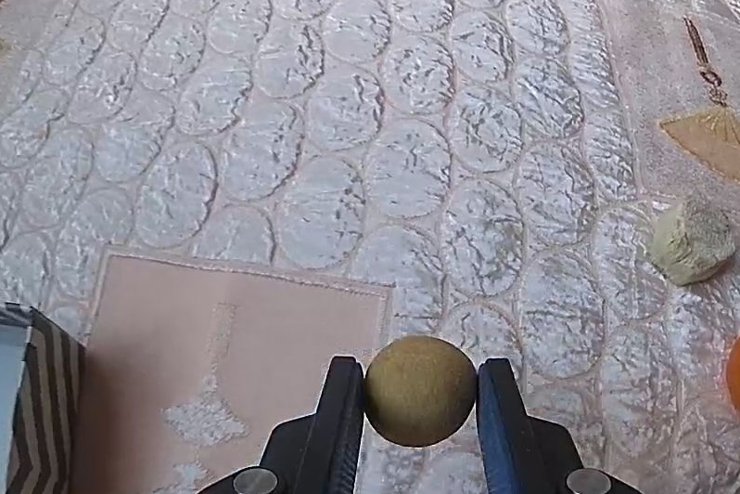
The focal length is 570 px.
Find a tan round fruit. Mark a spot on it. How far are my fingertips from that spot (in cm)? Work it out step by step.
Where the fingertips would meet: at (414, 391), depth: about 13.1 cm
Tan round fruit: at (421, 379), depth: about 11.3 cm
Forward = object depth - fingertip depth = 11.3 - 13.1 = -1.8 cm
Right of the fingertips: about 0.1 cm
Down from the fingertips: about -0.7 cm
Distance = sqrt(forward^2 + right^2 + down^2) = sqrt((-1.8)^2 + 0.1^2 + (-0.7)^2) = 1.9 cm
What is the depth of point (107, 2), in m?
0.24
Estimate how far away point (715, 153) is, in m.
0.22
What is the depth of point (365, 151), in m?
0.21
